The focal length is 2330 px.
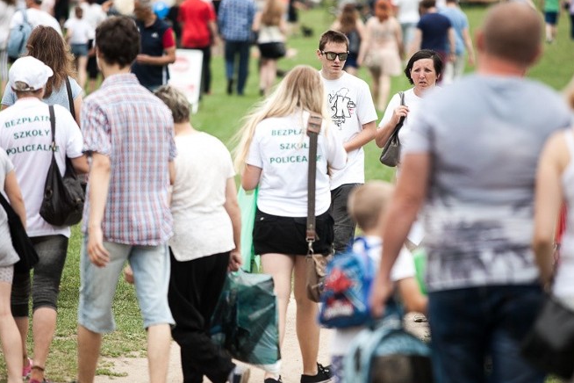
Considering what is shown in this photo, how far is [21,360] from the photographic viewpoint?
12.7 metres

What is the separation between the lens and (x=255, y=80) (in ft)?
173

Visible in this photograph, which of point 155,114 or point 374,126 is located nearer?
point 155,114

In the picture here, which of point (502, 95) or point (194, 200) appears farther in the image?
point (194, 200)

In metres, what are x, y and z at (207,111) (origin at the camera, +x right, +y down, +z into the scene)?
(-1.37, -1.39, 40.32)

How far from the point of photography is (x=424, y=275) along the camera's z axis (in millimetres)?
8091

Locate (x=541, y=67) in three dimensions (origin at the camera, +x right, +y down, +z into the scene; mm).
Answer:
(6274, -3066, 57494)

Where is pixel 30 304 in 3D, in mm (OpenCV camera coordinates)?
(-1938, 852, 17606)

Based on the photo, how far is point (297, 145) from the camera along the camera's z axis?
13.2 meters

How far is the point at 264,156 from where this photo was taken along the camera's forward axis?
13.2m

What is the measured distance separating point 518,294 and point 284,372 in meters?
6.99

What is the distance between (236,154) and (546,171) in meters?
6.40

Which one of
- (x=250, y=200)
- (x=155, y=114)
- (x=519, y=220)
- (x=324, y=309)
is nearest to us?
(x=519, y=220)

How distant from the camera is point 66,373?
14.2 metres

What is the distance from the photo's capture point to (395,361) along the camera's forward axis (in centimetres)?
798

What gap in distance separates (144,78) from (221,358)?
18350 mm

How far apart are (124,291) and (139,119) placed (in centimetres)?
761

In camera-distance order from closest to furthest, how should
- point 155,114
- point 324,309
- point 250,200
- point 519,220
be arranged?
point 519,220 → point 324,309 → point 155,114 → point 250,200

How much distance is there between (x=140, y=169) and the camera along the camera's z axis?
11.4 meters

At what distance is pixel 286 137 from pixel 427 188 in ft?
17.3

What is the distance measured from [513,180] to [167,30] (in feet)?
73.9

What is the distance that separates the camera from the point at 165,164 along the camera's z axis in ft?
37.8

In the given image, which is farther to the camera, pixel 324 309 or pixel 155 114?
pixel 155 114
